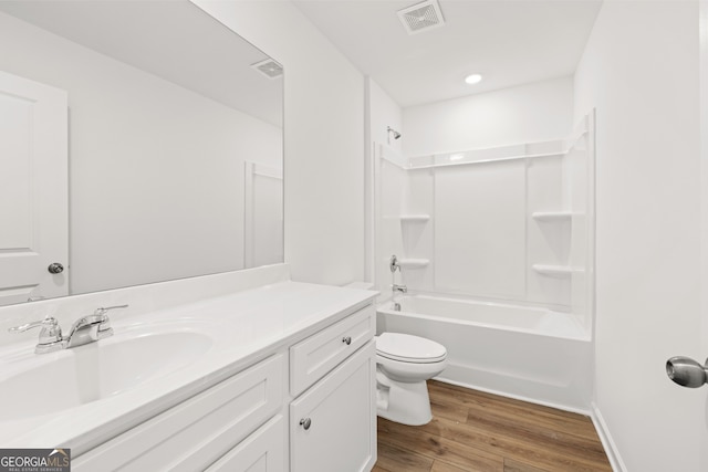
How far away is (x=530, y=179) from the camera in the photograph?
2.78 metres

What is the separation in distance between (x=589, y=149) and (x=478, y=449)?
1.93 metres

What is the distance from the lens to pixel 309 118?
6.28 ft

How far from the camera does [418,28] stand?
2.02 m

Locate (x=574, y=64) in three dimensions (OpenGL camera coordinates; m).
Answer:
(1.80, 1.40, -2.48)

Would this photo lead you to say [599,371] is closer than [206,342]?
No

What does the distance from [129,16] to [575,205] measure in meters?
2.86

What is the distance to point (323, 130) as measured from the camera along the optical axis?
6.73 ft

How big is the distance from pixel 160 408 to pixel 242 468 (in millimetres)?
305

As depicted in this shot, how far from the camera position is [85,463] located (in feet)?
1.51

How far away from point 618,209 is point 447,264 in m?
1.72

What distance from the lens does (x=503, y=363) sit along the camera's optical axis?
2.16 metres

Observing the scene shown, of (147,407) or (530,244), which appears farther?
(530,244)

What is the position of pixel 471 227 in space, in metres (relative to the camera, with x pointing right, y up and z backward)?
(1.17, 0.09, -3.02)

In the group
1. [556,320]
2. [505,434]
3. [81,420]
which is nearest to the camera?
[81,420]

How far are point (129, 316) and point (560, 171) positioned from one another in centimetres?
318

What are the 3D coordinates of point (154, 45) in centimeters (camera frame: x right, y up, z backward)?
(-75, 71, -114)

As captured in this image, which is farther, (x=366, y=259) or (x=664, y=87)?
(x=366, y=259)

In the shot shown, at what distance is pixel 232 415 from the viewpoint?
28.0 inches

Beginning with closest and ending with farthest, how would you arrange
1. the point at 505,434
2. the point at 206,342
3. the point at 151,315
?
the point at 206,342
the point at 151,315
the point at 505,434

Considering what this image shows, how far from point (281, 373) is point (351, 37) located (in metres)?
2.17

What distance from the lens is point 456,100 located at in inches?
122

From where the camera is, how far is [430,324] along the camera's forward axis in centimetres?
239
